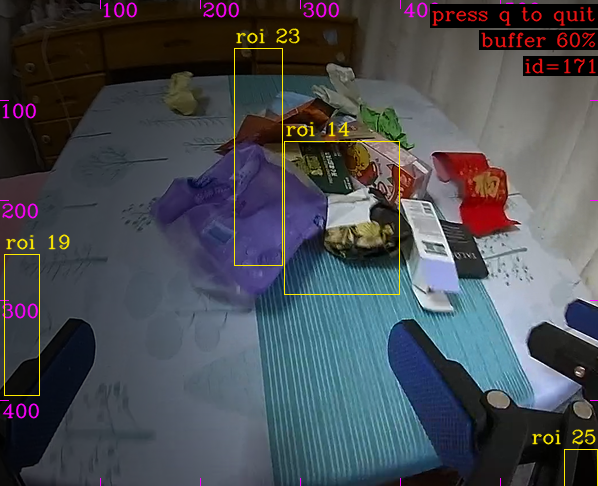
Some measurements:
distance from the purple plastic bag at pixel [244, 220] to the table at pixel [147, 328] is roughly 12.1 centimetres
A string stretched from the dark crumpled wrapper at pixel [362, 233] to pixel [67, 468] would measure 28.8 centimetres.
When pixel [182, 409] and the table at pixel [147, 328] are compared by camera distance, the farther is the table at pixel [147, 328].
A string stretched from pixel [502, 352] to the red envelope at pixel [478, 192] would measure 19.4 centimetres.
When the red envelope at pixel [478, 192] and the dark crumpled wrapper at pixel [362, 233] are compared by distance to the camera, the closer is the dark crumpled wrapper.
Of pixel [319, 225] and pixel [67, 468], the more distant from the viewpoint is pixel [319, 225].
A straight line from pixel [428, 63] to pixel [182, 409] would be 83.9 centimetres long.
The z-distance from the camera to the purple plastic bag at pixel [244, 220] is 29.8 centimetres.
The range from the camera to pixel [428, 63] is 72.2 centimetres.
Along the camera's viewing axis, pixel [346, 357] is 25.5 centimetres out.
